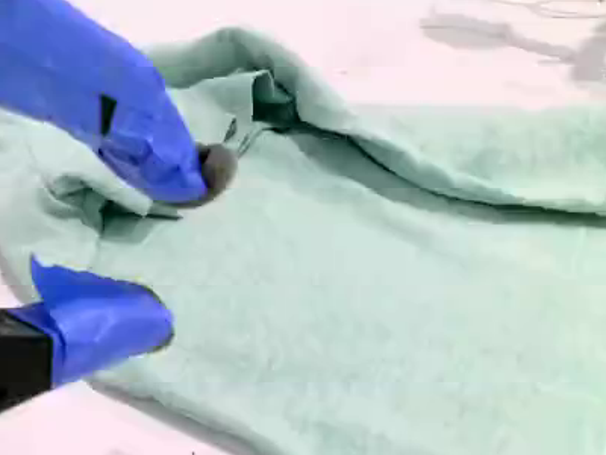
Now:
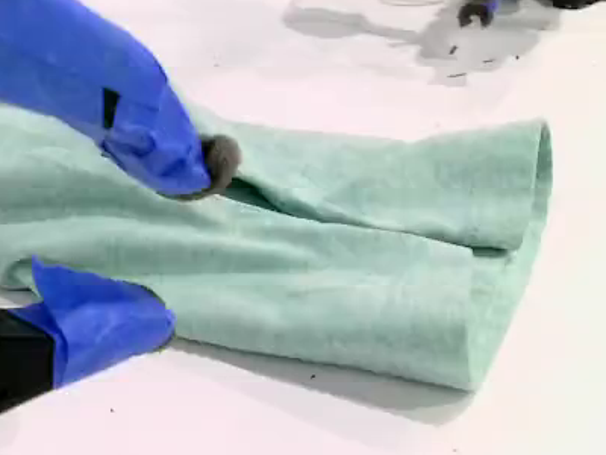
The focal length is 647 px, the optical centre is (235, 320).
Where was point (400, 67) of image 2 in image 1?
[548, 87]
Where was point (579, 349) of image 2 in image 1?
out of view
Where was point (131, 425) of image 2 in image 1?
out of view
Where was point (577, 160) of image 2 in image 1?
out of view
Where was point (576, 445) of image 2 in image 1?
out of view
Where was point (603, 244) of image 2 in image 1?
out of view
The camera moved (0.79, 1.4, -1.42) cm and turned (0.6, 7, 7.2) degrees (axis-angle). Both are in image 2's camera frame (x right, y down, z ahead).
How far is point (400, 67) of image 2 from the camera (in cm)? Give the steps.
Match in image 1: (548, 87)
Lens distortion: too large to triangulate
Estimated depth ≈ 40.4 cm
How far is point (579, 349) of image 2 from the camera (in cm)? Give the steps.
Match in image 1: out of view, so can't triangulate
Estimated depth ≈ 19.2 cm
